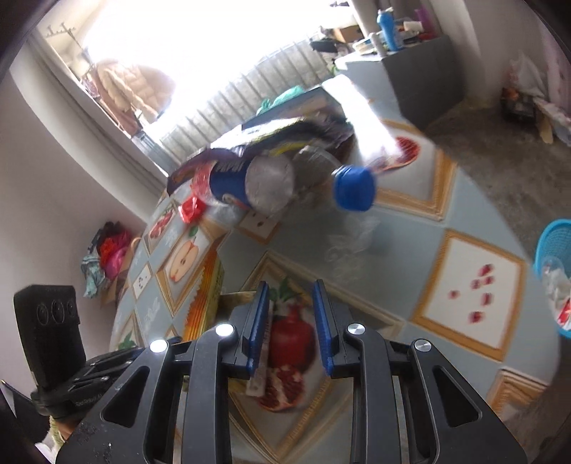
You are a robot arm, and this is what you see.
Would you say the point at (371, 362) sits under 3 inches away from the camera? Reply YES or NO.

YES

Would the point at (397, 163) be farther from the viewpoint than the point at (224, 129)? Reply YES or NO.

NO

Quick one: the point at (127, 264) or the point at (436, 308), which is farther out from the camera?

point at (127, 264)

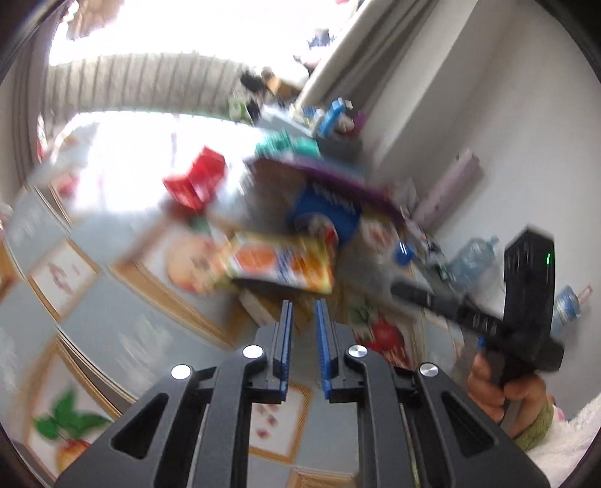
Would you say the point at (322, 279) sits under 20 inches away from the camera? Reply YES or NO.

YES

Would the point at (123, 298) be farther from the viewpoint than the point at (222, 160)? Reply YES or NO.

NO

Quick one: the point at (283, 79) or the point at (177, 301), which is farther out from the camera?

point at (283, 79)

